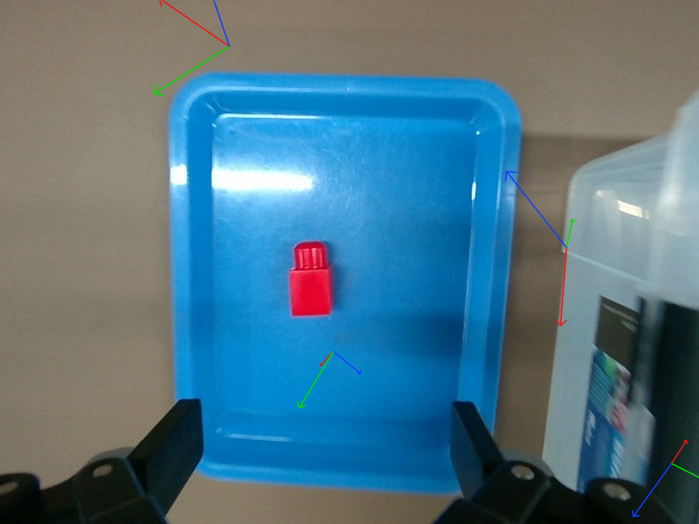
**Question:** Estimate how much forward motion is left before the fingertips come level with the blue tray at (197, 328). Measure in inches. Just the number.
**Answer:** 7.4

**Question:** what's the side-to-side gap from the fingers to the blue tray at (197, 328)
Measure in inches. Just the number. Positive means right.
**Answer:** -4.7

